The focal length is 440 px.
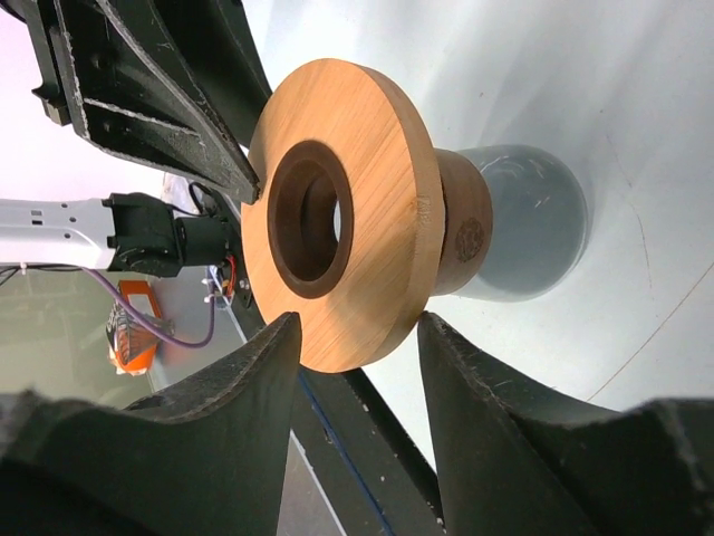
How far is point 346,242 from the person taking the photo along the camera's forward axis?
0.498 ft

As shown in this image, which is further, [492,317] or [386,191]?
[492,317]

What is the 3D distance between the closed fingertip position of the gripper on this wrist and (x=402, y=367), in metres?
0.204

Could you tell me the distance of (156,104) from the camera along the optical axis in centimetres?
18.5

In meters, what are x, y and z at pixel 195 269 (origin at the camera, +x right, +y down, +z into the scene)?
(-0.265, -0.002, 0.694)

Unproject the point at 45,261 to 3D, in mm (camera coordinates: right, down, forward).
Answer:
(-316, -9, 431)

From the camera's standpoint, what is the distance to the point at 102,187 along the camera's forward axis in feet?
2.510

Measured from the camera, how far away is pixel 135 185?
79.6cm

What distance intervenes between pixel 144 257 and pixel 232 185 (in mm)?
336

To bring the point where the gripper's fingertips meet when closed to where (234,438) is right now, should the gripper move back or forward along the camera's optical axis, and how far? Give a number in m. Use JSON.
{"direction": "back", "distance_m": 0.074}

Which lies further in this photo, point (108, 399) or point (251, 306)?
point (108, 399)

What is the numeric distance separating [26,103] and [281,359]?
741 mm

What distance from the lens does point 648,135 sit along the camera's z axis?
20.3 cm

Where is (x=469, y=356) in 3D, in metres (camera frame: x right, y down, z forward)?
(0.025, 0.020, 0.100)

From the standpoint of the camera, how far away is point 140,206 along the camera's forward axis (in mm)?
485

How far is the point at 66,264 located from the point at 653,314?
0.509 m

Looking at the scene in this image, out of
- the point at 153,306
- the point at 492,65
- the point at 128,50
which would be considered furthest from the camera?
the point at 153,306

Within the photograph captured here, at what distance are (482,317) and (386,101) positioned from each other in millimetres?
182

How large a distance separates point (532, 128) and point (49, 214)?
44.4 centimetres

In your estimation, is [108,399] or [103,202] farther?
[108,399]

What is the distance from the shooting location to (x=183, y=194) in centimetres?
72.1

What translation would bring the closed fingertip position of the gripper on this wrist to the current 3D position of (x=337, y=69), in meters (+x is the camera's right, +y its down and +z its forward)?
(-0.007, -0.087, 0.002)

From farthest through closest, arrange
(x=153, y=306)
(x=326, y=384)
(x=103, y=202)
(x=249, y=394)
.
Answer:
(x=153, y=306)
(x=103, y=202)
(x=326, y=384)
(x=249, y=394)

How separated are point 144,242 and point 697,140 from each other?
479 millimetres

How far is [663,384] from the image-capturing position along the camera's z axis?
0.204m

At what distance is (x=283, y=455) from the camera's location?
118mm

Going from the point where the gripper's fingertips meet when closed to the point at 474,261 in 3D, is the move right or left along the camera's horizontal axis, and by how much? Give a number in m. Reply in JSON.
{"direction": "right", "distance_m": 0.050}
